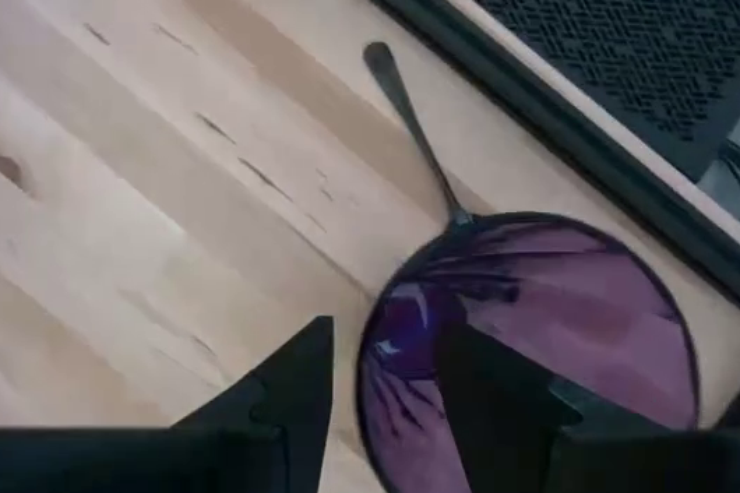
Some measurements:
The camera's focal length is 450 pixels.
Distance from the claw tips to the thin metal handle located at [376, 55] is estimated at 22.3 centimetres.
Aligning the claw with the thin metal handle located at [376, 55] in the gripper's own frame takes 1.1 centimetres to the right and 7.3 centimetres up.
